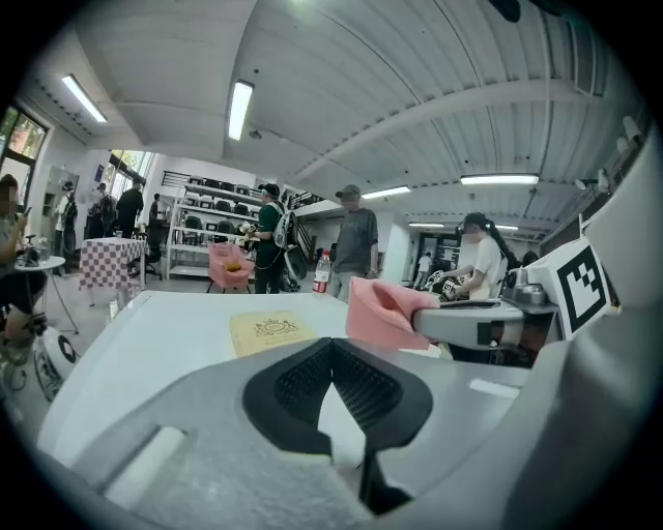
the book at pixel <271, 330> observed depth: 0.3 m
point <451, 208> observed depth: 4.0 m
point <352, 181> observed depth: 3.8 m
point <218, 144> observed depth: 2.4 m
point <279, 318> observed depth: 0.4 m
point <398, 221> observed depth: 5.3 m
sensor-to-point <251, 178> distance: 4.1 m
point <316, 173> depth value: 3.6 m
